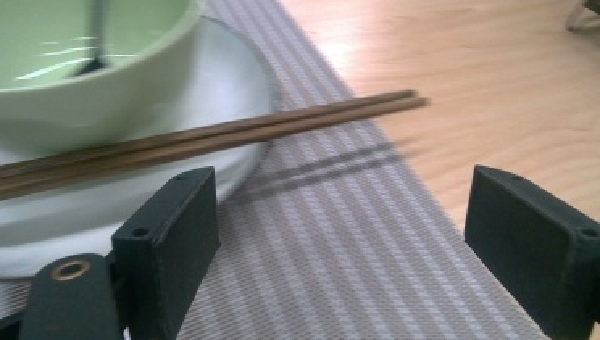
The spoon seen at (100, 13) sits 176mm from the camera.
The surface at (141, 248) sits 64mm from the camera.
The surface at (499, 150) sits 218mm from the camera.
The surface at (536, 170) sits 212mm from the camera.
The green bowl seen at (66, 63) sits 193mm from the camera.
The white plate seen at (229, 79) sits 205mm from the camera.
